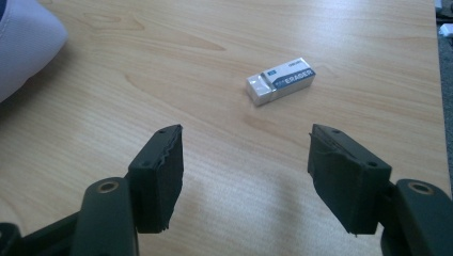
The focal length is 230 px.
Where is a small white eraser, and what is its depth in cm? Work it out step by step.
Location: (289, 77)
Opposite edges: (248, 93), (311, 69)
Apparent span = √((311 − 248)² + (93 − 69)²) = 67 px
Actual span ≈ 4.4 cm
Depth = focal length × actual span ÷ apparent span = 230 × 4.4 ÷ 67 = 15.1 cm
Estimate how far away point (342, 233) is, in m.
0.113
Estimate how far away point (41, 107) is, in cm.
15.3
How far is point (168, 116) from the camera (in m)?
0.148
